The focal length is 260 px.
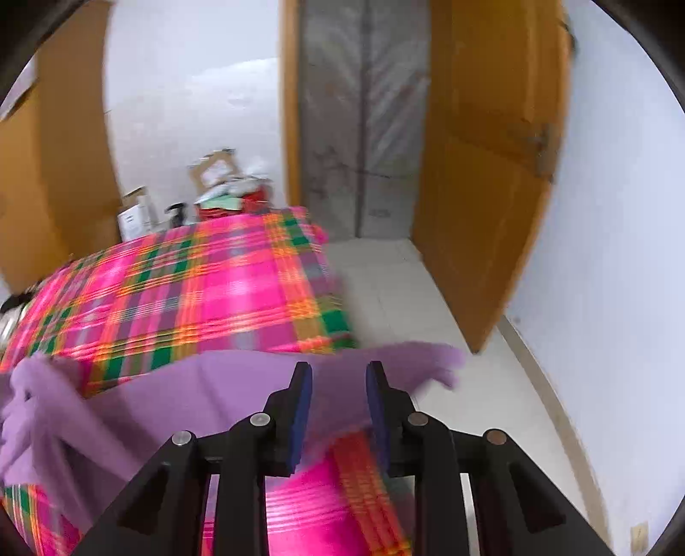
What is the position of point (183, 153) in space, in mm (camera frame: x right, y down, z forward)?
(-781, -729, 986)

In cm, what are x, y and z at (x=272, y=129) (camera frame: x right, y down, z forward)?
(-32.0, -80.5, 101.9)

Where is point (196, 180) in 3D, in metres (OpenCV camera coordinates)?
(-0.653, -0.547, 0.979)

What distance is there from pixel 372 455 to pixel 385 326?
1082 mm

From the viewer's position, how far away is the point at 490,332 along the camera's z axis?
1.003 metres

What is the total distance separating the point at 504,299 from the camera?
34.25 inches

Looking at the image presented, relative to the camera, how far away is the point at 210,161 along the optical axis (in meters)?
0.958

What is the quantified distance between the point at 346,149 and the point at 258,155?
22.07 inches

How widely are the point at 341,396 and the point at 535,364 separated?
1174mm

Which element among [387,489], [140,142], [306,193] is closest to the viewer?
[387,489]

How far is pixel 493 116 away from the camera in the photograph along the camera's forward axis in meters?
0.693

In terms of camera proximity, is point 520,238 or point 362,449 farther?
point 520,238

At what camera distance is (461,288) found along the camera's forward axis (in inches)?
46.66

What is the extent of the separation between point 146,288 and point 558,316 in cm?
128.0

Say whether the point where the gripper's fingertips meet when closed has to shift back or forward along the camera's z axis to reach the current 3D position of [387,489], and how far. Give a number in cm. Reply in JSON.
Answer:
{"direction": "forward", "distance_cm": 3.2}

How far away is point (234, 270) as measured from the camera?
14.66 inches

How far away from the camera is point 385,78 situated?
1099 millimetres

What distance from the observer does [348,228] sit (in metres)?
1.765

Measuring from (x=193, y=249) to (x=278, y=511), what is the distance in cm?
43.6

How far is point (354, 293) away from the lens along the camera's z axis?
1429 millimetres

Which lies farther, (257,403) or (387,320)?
(387,320)

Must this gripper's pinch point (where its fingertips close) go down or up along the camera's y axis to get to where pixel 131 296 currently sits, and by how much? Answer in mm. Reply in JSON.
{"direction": "up", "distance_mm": 43}

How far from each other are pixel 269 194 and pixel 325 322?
1.147m

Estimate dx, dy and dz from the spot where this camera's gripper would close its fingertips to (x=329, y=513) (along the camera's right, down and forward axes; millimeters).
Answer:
(-9, 121, 17)

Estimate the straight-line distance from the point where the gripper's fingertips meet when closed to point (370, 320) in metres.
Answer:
1.159

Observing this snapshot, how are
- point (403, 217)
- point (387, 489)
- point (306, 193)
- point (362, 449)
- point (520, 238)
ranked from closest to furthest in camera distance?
point (387, 489) → point (362, 449) → point (520, 238) → point (306, 193) → point (403, 217)
